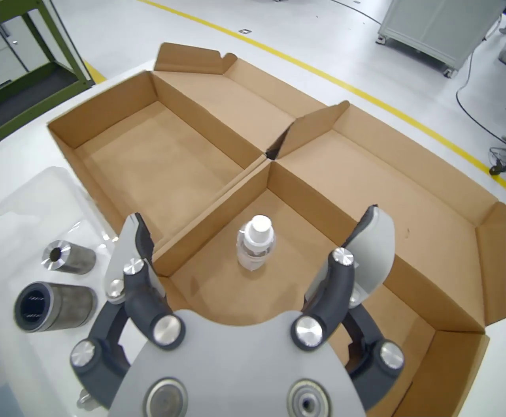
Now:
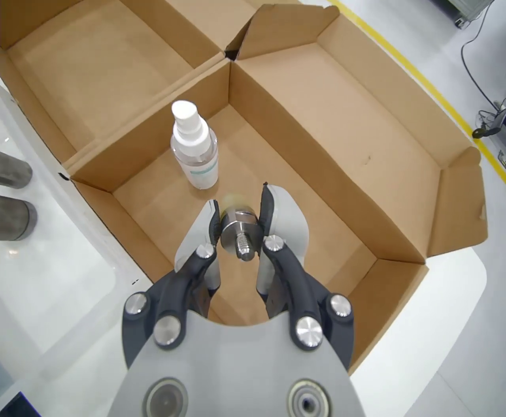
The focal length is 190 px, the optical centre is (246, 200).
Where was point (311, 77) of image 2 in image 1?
[337, 161]
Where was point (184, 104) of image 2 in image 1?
[261, 220]
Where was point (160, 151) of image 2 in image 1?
[212, 236]
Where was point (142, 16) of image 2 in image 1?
[191, 123]
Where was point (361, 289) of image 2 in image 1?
[425, 367]
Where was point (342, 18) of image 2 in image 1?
[352, 107]
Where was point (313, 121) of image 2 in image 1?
[350, 203]
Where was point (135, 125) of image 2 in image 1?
[199, 221]
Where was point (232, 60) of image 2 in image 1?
[273, 159]
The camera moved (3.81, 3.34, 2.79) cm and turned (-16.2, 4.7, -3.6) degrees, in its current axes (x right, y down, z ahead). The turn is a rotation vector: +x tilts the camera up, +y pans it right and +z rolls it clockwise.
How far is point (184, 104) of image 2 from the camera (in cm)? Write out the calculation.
In image 1: (261, 220)
Lens distortion: small
Without the rotation = (261, 220) rotated by (16.2, -4.7, 3.6) degrees = (246, 166)
Disparity in x = 246 - 184 = 62 px
Pixels from centre = 246 - 246 = 0 px
Depth = (focal length * move right - pixels from centre * move ahead) / disparity = (190 * 3.81 - 0 * 2.79) / 62 = (723.9 - 0) / 62 = 723.9 / 62 = 11.7 cm
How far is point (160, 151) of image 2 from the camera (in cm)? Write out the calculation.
In image 1: (212, 236)
Lens distortion: small
Without the rotation = (212, 236) rotated by (16.2, -4.7, 3.6) degrees = (196, 179)
Disparity in x = 196 - 160 = 36 px
Pixels from centre = 196 - 246 = -50 px
Depth = (focal length * move right - pixels from centre * move ahead) / disparity = (190 * 3.81 - (-50) * 2.79) / 36 = (723.9 - (-139.5)) / 36 = 863.4 / 36 = 24.0 cm
